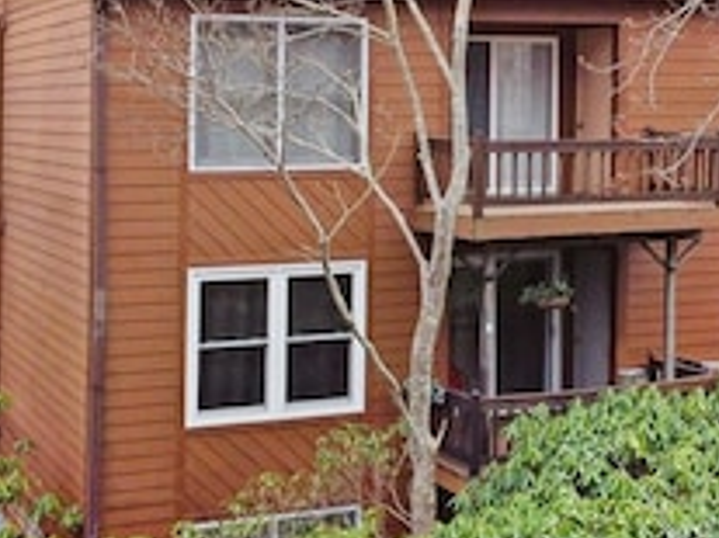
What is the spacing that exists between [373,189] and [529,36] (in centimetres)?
326

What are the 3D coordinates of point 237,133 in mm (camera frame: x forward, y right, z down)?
(13654, -1146, -1338)

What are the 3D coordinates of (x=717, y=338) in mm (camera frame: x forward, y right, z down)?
(15053, 4043, 824)

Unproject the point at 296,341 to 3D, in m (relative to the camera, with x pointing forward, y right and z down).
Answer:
(14.01, -0.57, 0.71)

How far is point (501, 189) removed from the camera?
13349 mm

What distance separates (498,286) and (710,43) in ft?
12.0

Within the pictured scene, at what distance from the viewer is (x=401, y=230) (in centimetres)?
1359

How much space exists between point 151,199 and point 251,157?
101 centimetres

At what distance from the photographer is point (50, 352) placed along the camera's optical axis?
14900 mm

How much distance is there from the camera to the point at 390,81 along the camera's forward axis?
551 inches

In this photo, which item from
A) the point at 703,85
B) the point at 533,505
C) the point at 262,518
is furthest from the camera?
the point at 703,85

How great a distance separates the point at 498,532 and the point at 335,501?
4002 millimetres

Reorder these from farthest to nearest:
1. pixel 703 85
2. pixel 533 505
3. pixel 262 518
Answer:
pixel 703 85 → pixel 262 518 → pixel 533 505

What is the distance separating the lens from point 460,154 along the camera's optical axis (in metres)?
11.9

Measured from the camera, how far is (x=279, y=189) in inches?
541

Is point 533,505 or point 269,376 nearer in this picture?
point 533,505

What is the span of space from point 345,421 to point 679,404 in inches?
149

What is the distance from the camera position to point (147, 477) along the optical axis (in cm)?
1358

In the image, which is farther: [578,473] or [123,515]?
[123,515]

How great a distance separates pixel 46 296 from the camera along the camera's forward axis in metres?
15.0

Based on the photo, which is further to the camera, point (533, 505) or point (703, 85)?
point (703, 85)

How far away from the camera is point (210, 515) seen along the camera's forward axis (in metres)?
13.7

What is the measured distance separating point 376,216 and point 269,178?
3.77 ft
